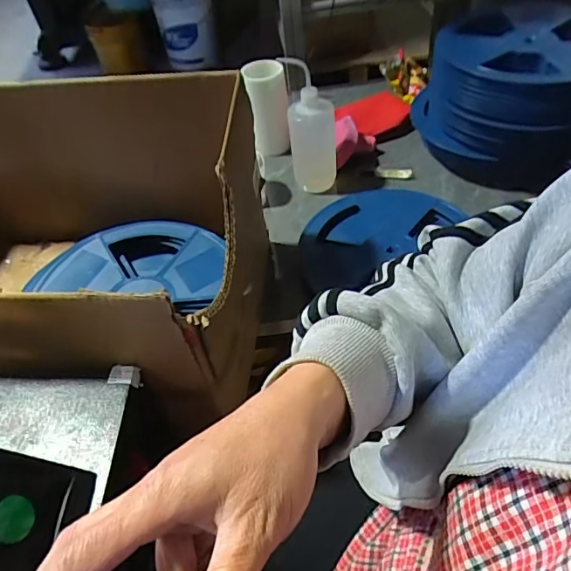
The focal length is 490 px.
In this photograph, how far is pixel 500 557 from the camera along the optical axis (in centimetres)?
24.3

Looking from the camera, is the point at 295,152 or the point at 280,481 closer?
the point at 280,481

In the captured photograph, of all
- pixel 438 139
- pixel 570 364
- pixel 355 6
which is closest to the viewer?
pixel 570 364

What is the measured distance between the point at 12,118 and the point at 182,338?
629 millimetres

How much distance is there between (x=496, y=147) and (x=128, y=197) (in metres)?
0.776

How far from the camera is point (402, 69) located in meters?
1.256

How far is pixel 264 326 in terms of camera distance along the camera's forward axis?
805 millimetres

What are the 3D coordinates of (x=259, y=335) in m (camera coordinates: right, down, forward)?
(-0.042, 0.083, 0.805)

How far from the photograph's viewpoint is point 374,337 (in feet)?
0.989

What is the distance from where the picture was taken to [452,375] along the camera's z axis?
309 millimetres

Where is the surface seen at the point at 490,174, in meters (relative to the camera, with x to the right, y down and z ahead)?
(0.420, -0.229, 1.003)

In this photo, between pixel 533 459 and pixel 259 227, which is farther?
pixel 259 227

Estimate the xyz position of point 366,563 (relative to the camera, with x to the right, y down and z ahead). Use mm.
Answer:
(81, 279, 490)

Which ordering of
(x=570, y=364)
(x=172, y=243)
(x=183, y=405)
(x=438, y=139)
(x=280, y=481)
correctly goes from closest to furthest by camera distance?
(x=280, y=481)
(x=570, y=364)
(x=183, y=405)
(x=172, y=243)
(x=438, y=139)

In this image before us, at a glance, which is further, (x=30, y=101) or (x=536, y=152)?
(x=536, y=152)

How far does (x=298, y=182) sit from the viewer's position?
1.098 m

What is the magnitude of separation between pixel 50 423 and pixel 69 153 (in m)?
0.668

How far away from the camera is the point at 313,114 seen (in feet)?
3.136

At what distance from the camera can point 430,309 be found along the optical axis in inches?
13.25

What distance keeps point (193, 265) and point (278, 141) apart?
47.0 centimetres

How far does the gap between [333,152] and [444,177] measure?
0.247 metres

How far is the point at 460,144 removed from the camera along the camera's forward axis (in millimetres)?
1002

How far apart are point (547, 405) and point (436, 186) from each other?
0.873 m
